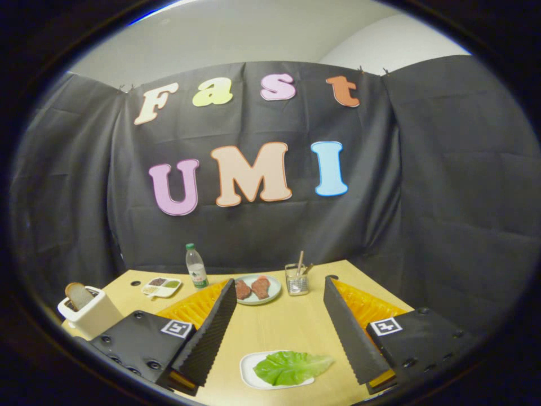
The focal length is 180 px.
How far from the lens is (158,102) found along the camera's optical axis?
2.796 feet

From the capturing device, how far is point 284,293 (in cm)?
63.1

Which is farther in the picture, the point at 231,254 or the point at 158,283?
the point at 231,254

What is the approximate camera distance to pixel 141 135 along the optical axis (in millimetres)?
854

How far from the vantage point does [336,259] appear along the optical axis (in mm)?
917

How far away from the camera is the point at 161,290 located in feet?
1.939

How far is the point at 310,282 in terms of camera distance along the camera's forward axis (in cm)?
70.4

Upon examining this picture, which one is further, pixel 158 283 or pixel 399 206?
pixel 399 206

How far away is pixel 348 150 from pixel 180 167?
0.901 m

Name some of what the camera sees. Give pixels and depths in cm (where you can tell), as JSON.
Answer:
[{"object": "small divided dish", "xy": [161, 287], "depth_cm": 61.5}, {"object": "clear bottle", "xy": [195, 266]}, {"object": "pale toaster", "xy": [89, 313]}, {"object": "plate", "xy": [274, 288], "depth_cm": 64.4}, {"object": "leafy greens", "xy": [292, 367]}, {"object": "worktop", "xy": [279, 323], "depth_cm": 44.0}]

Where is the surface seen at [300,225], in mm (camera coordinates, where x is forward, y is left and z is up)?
(933, -154, -134)

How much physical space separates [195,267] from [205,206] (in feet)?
1.264

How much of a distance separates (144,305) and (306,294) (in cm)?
64.5

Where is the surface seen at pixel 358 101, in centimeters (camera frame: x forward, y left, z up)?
(86.4, -51.3, 71.3)

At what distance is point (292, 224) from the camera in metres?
0.930

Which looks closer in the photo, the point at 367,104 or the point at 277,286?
the point at 277,286

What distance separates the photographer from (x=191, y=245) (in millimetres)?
623

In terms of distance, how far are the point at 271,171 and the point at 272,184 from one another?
75 millimetres
